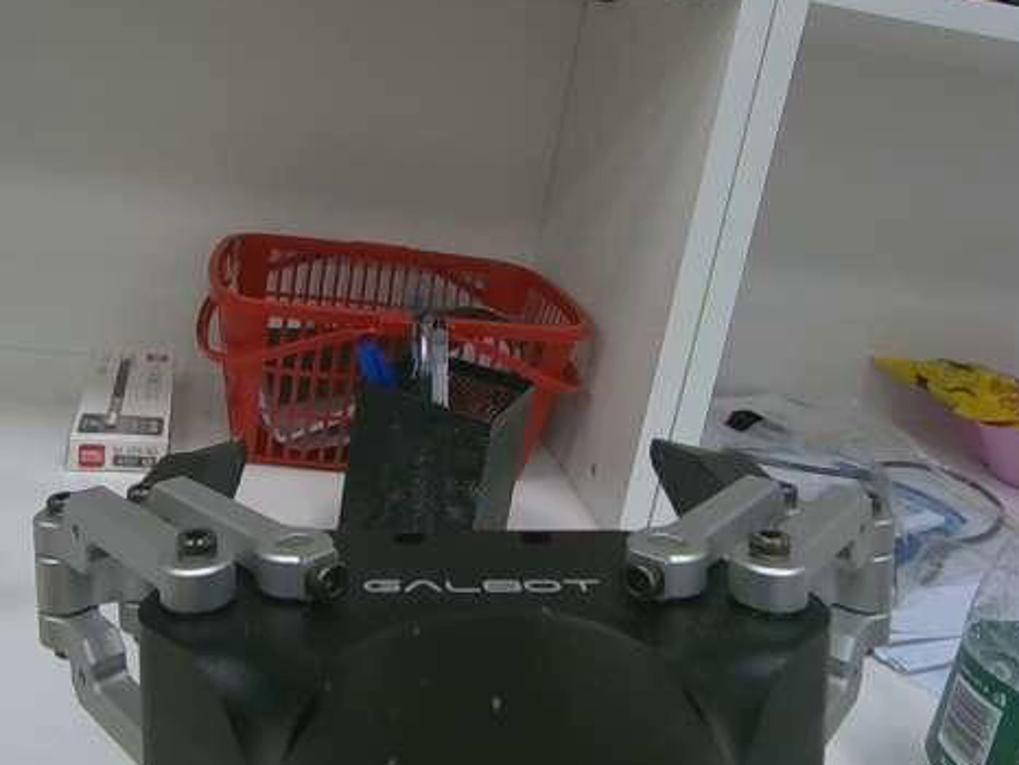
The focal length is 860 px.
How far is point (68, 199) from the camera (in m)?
0.639
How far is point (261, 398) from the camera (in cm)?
52.6
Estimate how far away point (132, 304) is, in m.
0.667
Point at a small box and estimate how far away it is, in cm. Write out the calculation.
Position in the image: (121, 433)
Endpoints: (79, 408), (169, 411)
Size in pixels = sqrt((169 - 79)**2 + (411 - 408)**2) = 90 px
Physical size ~ 5.5 cm
Depth = focal length * physical size / size in pixels = 860 * 5.5 / 90 = 52.6 cm
